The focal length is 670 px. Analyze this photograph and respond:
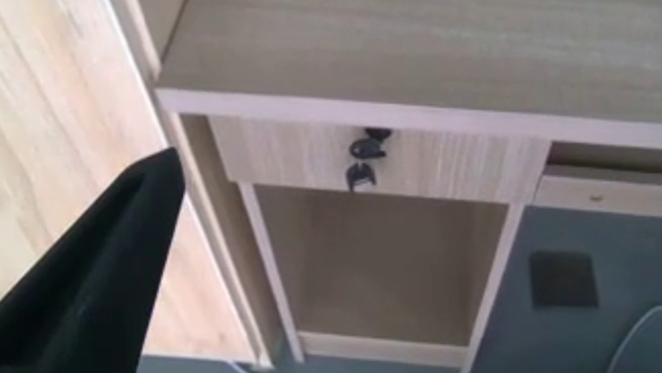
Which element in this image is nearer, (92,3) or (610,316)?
(92,3)

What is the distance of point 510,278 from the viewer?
3.863ft

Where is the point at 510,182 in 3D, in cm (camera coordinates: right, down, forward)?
(15.6, -0.3, 58.7)

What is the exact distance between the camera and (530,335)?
1.112 meters

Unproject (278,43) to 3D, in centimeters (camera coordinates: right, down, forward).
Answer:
(-4.2, -11.2, 54.3)

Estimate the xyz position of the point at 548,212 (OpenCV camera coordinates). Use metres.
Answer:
(0.407, 0.051, 1.250)

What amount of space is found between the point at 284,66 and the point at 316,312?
0.571 m

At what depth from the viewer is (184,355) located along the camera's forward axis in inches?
40.25

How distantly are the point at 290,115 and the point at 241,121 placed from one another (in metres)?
0.059

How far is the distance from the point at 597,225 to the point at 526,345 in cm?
28.8

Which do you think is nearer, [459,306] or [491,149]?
[491,149]

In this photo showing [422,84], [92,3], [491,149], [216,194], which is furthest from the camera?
[216,194]

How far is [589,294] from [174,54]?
2.880 feet

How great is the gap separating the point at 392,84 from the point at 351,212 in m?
0.621

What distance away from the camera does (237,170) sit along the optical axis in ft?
2.042

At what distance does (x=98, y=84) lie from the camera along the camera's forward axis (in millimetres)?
536

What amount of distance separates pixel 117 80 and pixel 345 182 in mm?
207

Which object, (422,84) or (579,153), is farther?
(579,153)

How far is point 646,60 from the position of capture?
519 mm

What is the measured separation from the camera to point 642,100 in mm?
495

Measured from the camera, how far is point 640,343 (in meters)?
1.092

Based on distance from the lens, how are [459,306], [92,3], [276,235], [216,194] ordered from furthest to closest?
[459,306]
[276,235]
[216,194]
[92,3]

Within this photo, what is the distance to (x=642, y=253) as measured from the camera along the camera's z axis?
1.188 m
